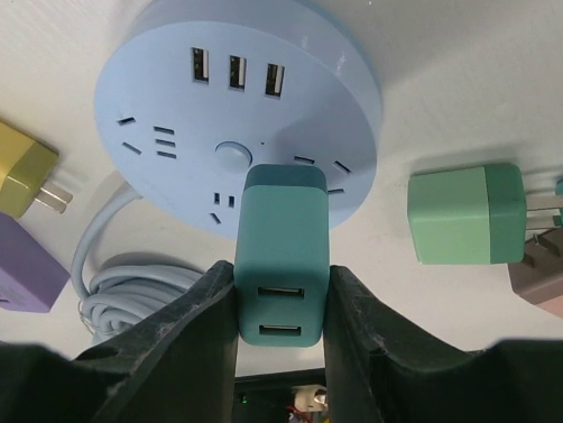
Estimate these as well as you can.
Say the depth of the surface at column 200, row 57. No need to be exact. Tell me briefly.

The surface at column 200, row 57 sits about 0.14 m away.

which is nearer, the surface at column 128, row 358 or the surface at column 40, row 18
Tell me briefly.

The surface at column 128, row 358.

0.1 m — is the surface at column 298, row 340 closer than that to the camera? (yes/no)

No.

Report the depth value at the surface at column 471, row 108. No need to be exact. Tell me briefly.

It's about 0.16 m away.

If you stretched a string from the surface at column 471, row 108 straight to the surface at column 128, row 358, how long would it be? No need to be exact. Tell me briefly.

My estimate is 0.15 m.

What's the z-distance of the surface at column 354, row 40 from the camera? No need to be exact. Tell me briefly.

Somewhere near 0.15 m.

